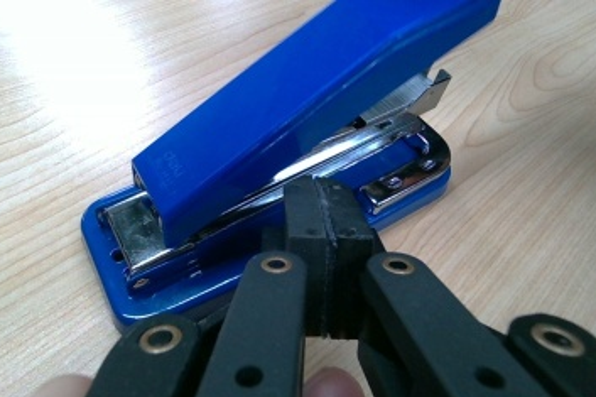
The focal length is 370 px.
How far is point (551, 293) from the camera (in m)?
0.126
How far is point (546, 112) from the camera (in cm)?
18.7
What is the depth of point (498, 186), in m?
0.154
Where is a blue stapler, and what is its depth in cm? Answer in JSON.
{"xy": [313, 115], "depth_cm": 9.4}
